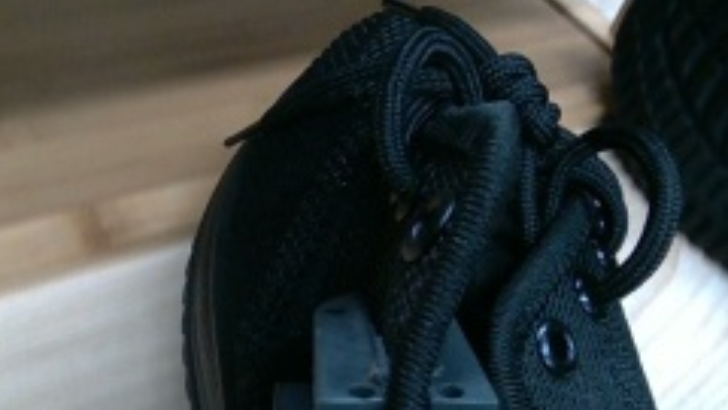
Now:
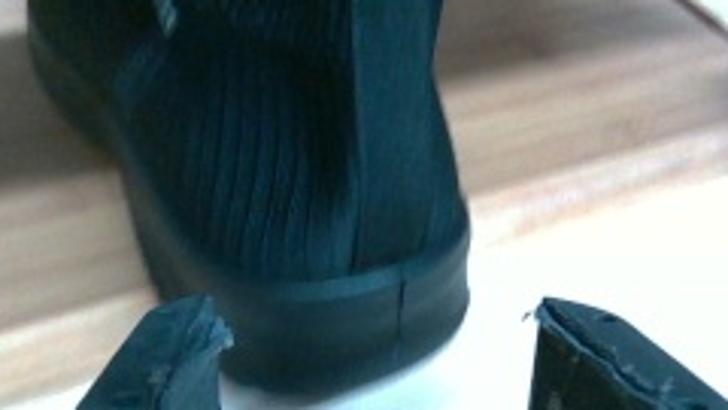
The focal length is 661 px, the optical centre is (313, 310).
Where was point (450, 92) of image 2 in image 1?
hidden
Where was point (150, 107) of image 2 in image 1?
moved
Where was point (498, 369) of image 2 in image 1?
hidden
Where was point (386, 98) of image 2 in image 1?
moved
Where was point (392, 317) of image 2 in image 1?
hidden
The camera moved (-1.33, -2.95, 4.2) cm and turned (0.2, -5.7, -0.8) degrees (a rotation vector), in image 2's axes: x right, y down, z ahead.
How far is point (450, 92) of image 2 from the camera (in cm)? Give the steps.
In image 1: hidden, so can't triangulate
Depth ~ 27.7 cm
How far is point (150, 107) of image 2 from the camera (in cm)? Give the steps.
In image 1: it moved, so can't triangulate
Depth ~ 16.7 cm
